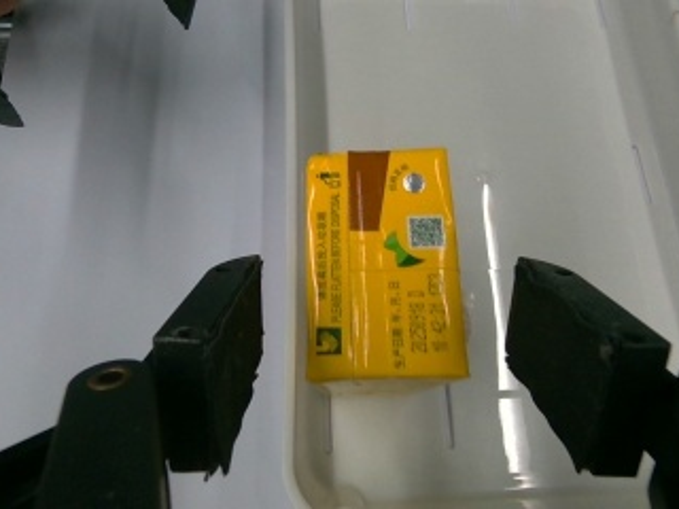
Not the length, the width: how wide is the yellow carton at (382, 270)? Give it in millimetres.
About 40 mm, judging by the image.
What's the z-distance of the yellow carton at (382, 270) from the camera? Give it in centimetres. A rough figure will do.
Estimated at 12 cm.
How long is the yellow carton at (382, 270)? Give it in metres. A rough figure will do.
Approximately 0.06 m.
